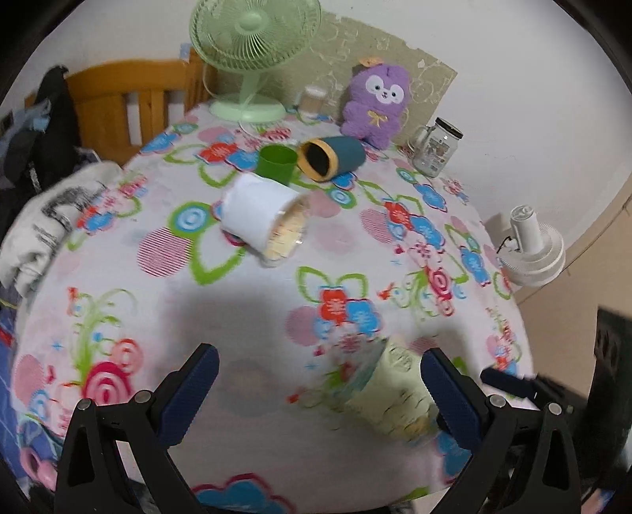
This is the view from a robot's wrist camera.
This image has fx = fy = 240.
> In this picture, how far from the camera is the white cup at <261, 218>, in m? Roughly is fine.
Approx. 0.19m.
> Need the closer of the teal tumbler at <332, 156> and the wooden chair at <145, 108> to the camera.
The teal tumbler.
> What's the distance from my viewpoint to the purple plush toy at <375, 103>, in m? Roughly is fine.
Approx. 0.42m.
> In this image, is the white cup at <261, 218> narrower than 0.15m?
Yep.
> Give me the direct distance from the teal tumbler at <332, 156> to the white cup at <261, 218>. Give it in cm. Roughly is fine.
Approx. 17cm.
